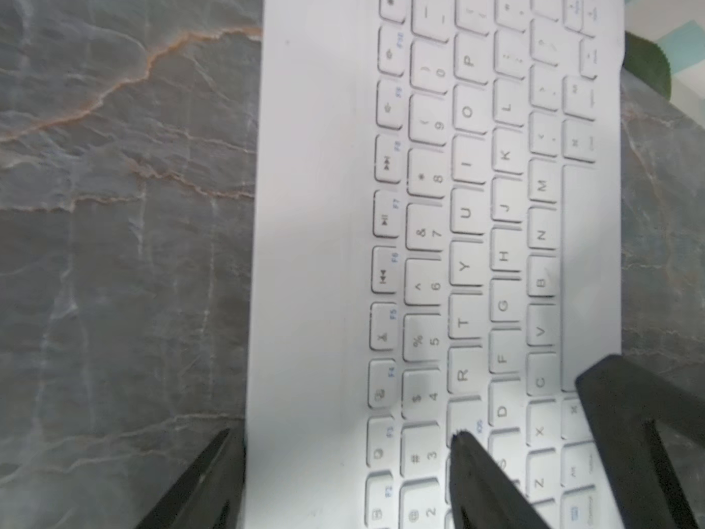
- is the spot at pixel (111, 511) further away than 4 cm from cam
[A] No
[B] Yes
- [B]
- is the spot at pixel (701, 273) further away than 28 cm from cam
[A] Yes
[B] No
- [B]
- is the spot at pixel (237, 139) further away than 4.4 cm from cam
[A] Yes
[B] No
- [A]
